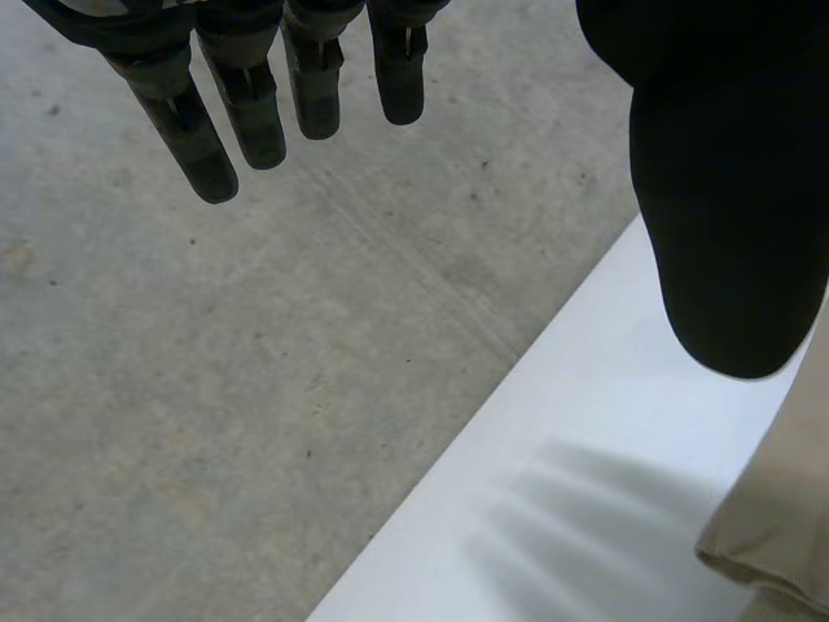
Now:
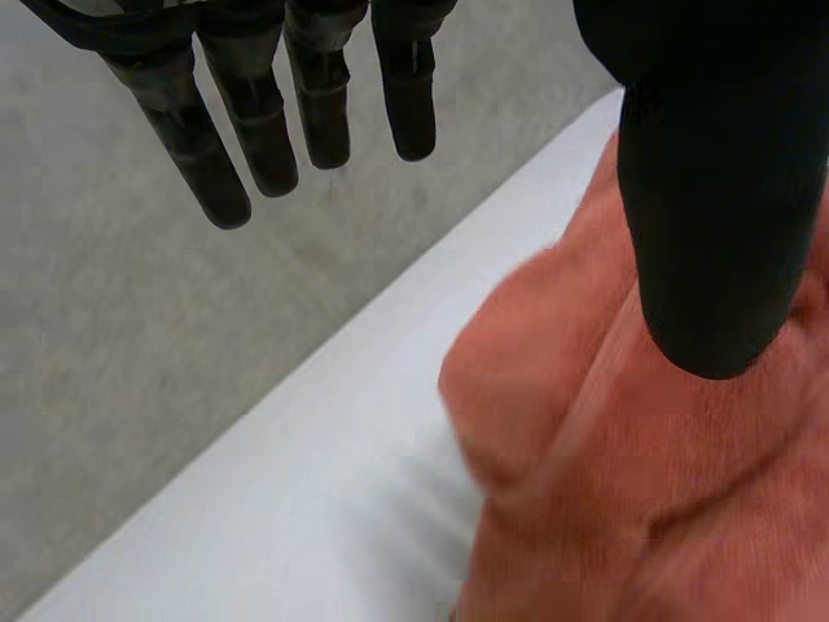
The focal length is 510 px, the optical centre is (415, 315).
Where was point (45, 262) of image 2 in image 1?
[168, 326]
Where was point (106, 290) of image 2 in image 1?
[234, 351]
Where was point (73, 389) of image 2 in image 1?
[209, 474]
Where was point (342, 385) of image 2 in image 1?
[541, 434]
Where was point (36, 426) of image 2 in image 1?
[174, 523]
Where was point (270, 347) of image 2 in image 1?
[430, 398]
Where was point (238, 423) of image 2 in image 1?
[405, 500]
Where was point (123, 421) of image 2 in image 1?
[268, 510]
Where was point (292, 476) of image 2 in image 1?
[494, 585]
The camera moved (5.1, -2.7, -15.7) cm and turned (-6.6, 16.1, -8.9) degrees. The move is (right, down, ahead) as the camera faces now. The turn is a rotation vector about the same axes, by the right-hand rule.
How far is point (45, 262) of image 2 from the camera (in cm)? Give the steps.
Match in image 1: (168, 326)
Lens distortion: small
Without the rotation = (168, 326) rotated by (6.6, -16.1, 8.9) degrees = (-40, 203)
Disparity in x = -40 - 45 = -85 px
Pixels from centre = -40 - 415 = -455 px
Depth = (focal length * move right - pixels from centre * move ahead) / disparity = (510 * 5.1 - (-455) * (-15.7)) / (-85) = (2601 - 7143.5) / (-85) = -4542.5 / (-85) = 53.4 cm
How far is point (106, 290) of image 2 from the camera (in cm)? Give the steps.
Match in image 1: (234, 351)
Lens distortion: small
Without the rotation = (234, 351) rotated by (6.6, -16.1, 8.9) degrees = (50, 248)
Disparity in x = 50 - 106 = -56 px
Pixels from centre = 50 - 415 = -365 px
Depth = (focal length * move right - pixels from centre * move ahead) / disparity = (510 * 5.1 - (-365) * (-15.7)) / (-56) = (2601 - 5730.5) / (-56) = -3129.5 / (-56) = 55.9 cm
